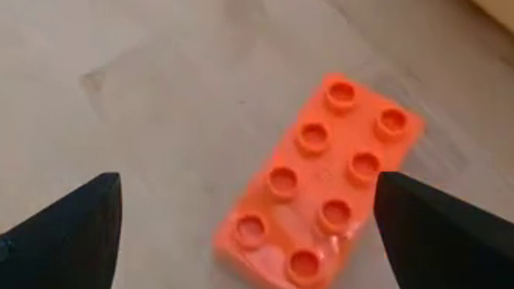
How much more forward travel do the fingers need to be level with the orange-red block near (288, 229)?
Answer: 0.016 meters
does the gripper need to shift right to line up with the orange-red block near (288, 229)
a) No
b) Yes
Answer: b)
